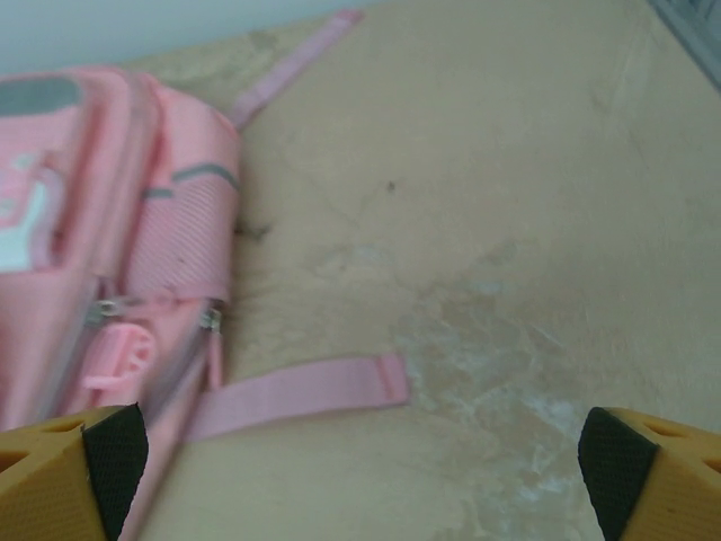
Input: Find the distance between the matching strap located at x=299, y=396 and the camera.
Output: 9.1 inches
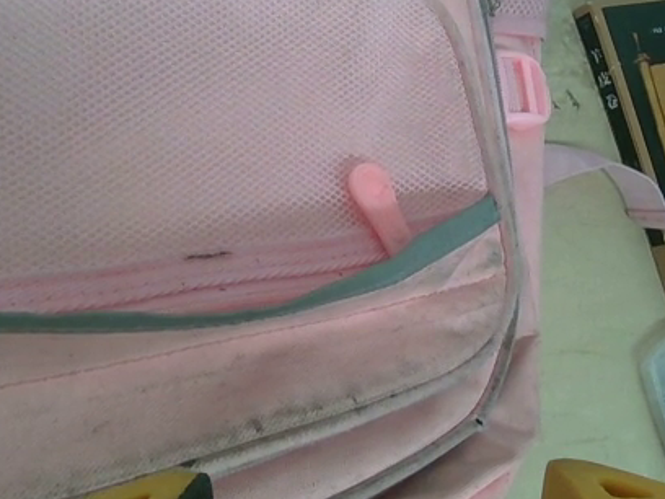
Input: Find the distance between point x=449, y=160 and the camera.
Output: 8.6 inches
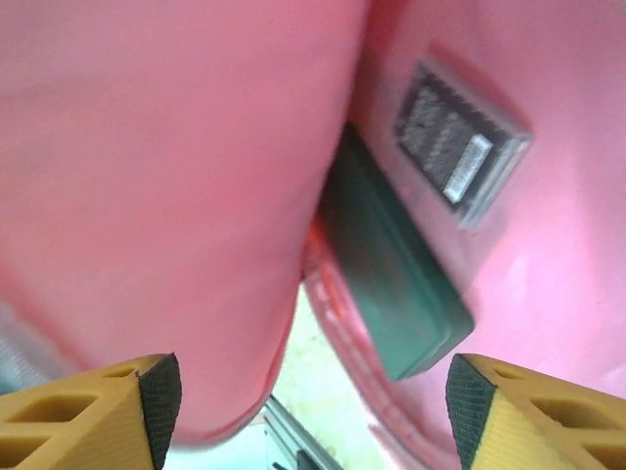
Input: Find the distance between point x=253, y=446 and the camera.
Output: 30.7 inches
